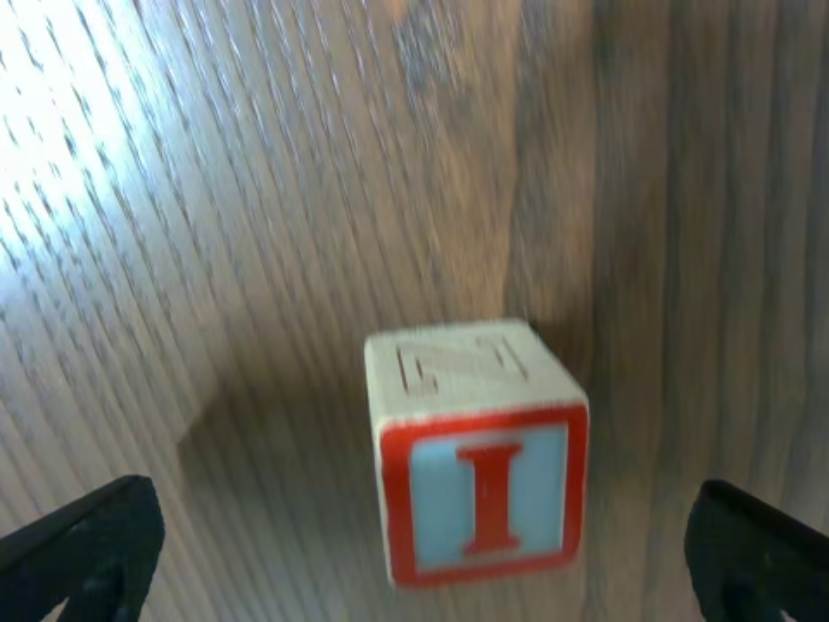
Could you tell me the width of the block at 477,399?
3.0 cm
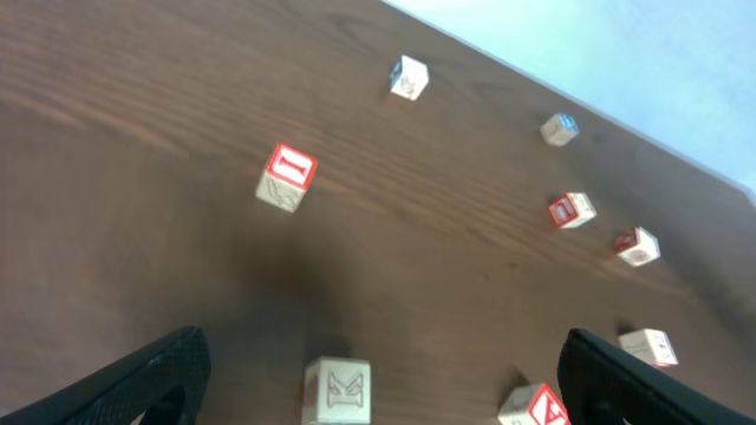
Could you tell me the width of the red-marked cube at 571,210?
4.6 cm
